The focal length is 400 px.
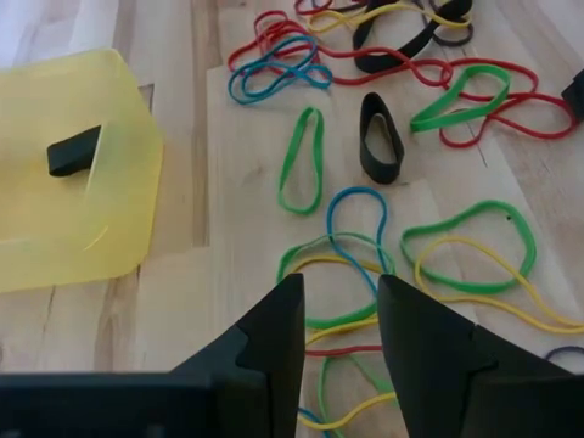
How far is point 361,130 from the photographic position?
232 mm

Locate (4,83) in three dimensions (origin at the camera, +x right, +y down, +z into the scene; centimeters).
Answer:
(-17.8, -8.4, 24.8)

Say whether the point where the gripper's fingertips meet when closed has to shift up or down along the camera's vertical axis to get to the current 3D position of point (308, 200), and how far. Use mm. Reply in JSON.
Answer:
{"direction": "up", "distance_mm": 31}

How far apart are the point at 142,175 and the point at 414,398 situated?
0.211 m

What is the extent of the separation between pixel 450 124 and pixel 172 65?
22.1 centimetres

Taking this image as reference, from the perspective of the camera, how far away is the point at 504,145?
223mm

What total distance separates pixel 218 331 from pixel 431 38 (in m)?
0.237

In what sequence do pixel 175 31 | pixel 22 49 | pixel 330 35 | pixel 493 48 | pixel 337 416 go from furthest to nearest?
pixel 22 49
pixel 175 31
pixel 330 35
pixel 493 48
pixel 337 416

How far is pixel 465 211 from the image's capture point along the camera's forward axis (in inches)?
8.21

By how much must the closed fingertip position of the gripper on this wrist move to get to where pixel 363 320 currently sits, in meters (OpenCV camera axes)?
(0.021, 0.029, 0.081)

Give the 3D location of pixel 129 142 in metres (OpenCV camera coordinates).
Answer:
(-0.093, -0.043, 0.229)

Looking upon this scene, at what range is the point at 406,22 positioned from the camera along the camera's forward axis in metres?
0.290

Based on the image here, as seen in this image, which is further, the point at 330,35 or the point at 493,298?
the point at 330,35

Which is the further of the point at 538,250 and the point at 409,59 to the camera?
the point at 409,59

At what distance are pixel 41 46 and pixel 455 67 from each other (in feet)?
1.200

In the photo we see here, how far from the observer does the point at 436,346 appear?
0.222 feet

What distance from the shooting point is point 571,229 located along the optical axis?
192 millimetres

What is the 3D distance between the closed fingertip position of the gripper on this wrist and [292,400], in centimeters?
3.6

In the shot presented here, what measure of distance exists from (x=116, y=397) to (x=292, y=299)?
5.5 centimetres

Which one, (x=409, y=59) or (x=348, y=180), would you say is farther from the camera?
(x=409, y=59)

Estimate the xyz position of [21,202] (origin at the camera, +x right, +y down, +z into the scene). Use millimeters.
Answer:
(-189, -11, 280)

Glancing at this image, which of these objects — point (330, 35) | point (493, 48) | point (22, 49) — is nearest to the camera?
point (493, 48)

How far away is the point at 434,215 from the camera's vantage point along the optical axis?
0.692 feet

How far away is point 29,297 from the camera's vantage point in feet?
0.786

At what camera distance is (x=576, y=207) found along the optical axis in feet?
0.644

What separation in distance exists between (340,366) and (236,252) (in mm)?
85

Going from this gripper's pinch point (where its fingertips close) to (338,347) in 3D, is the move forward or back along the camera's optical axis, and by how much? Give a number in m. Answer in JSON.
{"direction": "forward", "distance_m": 0.079}
